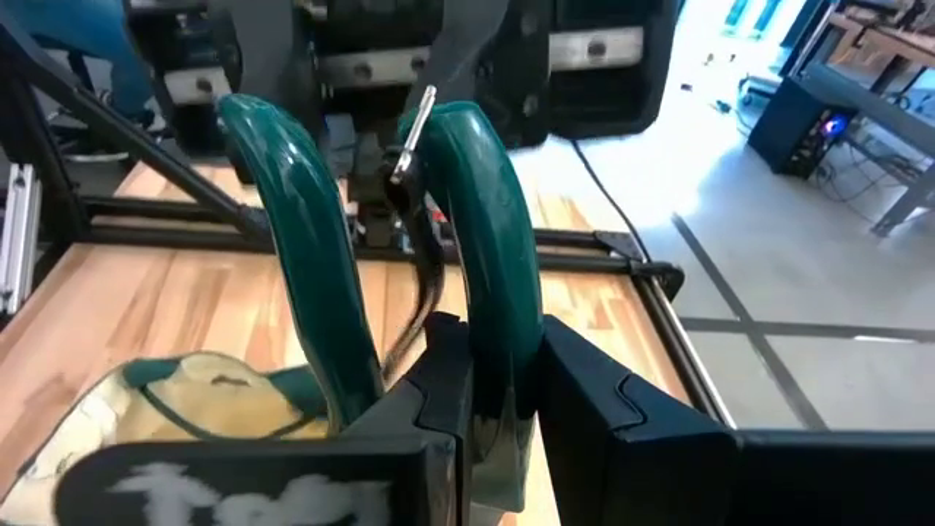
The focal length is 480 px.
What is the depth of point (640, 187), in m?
2.56
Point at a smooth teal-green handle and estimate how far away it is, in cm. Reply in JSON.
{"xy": [297, 184], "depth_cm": 7.7}
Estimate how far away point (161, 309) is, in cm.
51.3
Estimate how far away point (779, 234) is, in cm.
245.2
